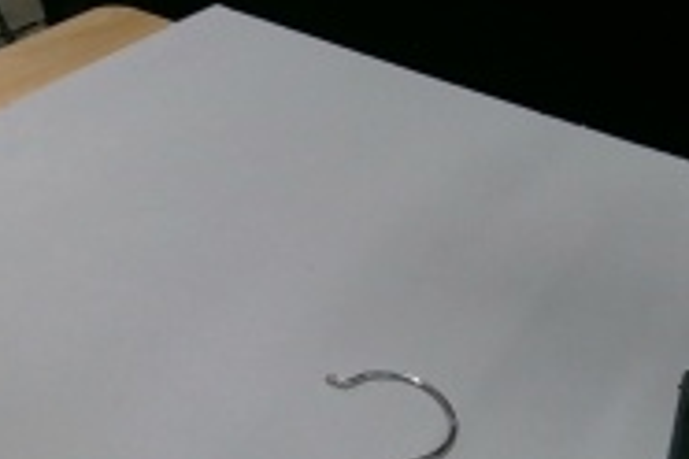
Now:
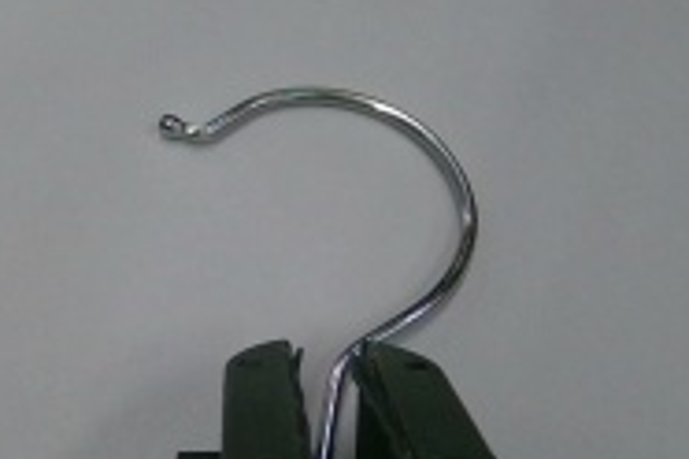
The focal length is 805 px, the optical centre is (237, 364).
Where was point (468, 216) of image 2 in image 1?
[453, 421]
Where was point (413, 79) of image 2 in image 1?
[435, 372]
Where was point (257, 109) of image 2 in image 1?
[366, 377]
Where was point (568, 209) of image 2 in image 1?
[497, 428]
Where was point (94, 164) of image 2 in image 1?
[297, 388]
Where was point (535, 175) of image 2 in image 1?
[484, 414]
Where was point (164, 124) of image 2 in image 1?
[328, 378]
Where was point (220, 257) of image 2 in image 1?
[346, 428]
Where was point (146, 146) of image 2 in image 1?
[319, 384]
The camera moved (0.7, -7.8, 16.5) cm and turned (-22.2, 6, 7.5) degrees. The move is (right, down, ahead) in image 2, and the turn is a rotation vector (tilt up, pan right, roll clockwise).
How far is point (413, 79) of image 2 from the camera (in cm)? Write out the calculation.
Same point in image 1: (435, 372)
Lens distortion: small
Without the rotation = (435, 372) rotated by (22.2, -6, -7.5) degrees = (337, 26)
Parallax in x = 337 - 413 = -76 px
Pixels from centre = 337 - 237 = 100 px
Depth = (focal length × move right - pixels from centre × move ahead) / parallax = (805 × 0.7 - 100 × 16.5) / (-76) = (563.5 - 1650) / (-76) = -1086.5 / (-76) = 14.3 cm
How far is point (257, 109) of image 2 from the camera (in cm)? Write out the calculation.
Same point in image 1: (366, 377)
Lens distortion: small
Without the rotation = (366, 377) rotated by (22.2, -6, -7.5) degrees = (265, 40)
Parallax in y = 40 - 109 = -69 px
Pixels from centre = 40 - 364 = -324 px
Depth = (focal length × move down - pixels from centre × move ahead) / parallax = (805 × (-7.8) - (-324) × 16.5) / (-69) = (-6279 - (-5346)) / (-69) = -933 / (-69) = 13.5 cm
